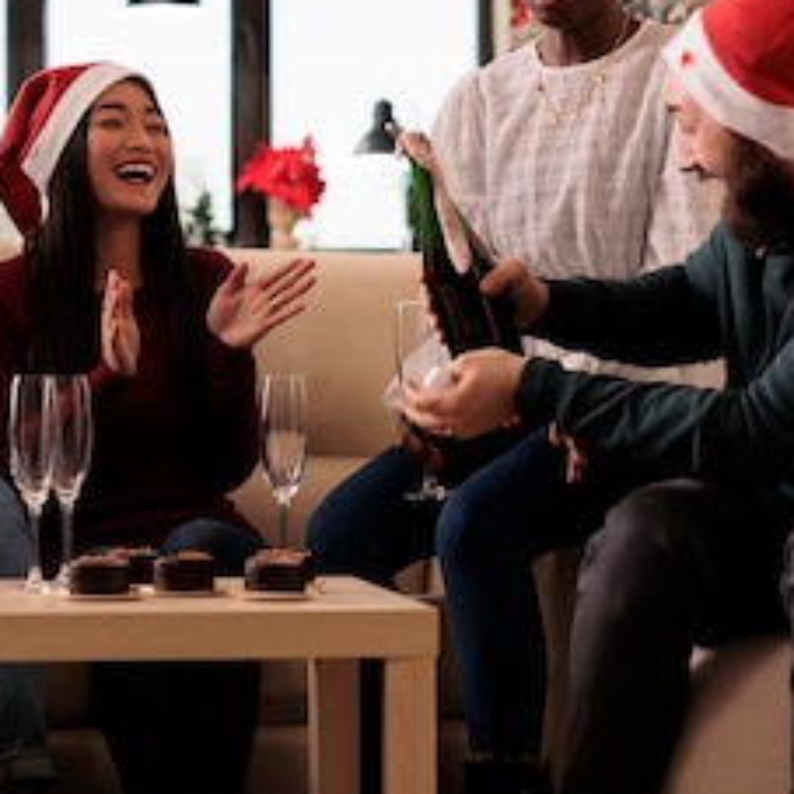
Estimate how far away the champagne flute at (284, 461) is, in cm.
292.0
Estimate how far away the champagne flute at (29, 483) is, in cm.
283.6
